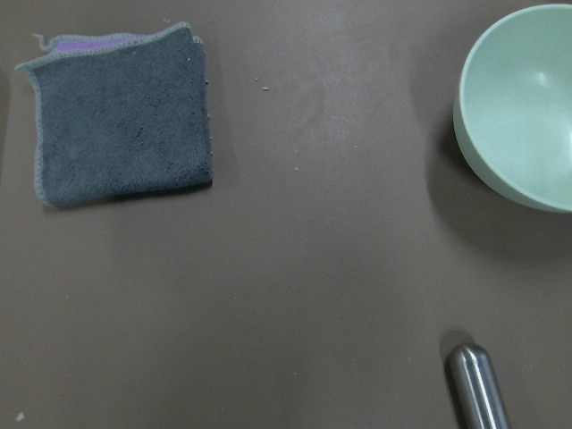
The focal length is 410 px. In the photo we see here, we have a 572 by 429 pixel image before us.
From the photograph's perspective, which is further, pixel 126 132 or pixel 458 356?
pixel 126 132

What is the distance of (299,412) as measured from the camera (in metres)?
0.268

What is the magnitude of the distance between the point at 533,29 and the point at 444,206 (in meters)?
0.128

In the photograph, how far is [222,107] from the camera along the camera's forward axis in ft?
1.023

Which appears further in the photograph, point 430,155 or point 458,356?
point 430,155

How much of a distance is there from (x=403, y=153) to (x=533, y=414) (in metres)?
0.191

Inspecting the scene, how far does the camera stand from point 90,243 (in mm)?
293

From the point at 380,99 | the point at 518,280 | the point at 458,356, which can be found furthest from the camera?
the point at 380,99

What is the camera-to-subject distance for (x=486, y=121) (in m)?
0.297

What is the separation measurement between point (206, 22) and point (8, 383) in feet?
0.974

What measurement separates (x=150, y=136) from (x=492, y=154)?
0.245m

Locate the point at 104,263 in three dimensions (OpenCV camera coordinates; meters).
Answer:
(-0.128, 0.035, 0.290)

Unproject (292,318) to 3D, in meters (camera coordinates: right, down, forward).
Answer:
(0.004, 0.071, 0.280)

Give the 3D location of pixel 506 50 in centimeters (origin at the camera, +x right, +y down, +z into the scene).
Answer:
(14.8, -11.0, 27.9)

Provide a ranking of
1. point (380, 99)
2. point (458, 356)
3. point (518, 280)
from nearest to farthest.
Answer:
point (458, 356) → point (518, 280) → point (380, 99)

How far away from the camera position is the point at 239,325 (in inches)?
11.02

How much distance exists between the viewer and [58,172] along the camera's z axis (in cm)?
28.9

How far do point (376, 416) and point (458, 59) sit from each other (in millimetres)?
264

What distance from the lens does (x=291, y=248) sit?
0.289 meters

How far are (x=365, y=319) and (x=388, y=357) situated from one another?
2.8 cm

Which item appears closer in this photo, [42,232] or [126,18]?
[42,232]

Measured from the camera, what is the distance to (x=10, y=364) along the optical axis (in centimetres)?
27.8

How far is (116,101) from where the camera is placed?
0.304 m
